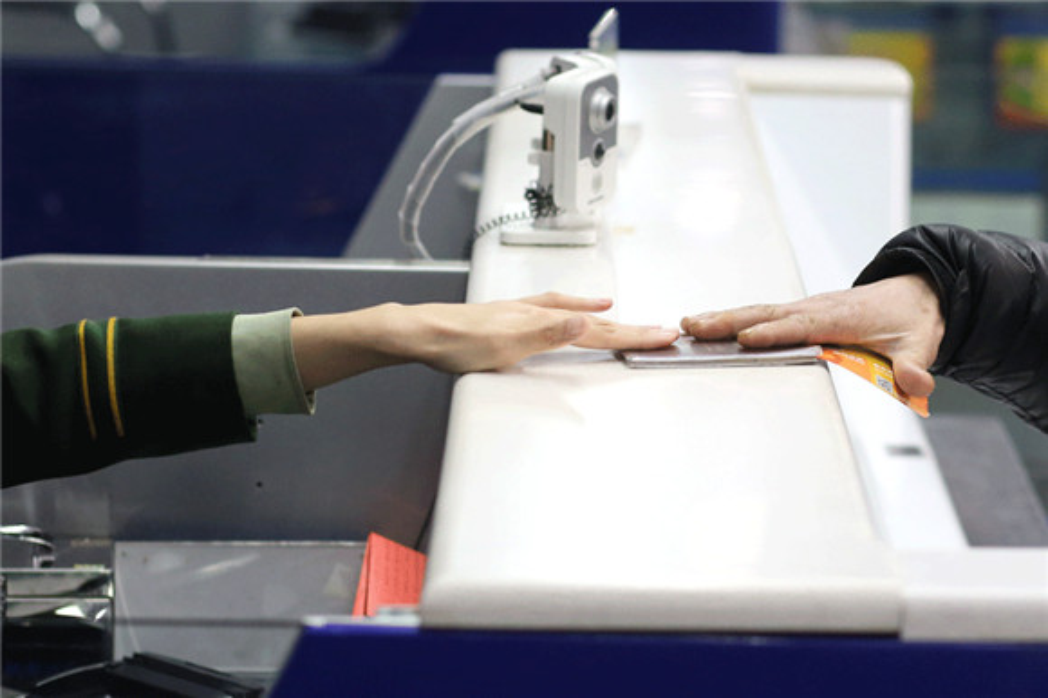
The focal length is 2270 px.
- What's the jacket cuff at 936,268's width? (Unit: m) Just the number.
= 0.10
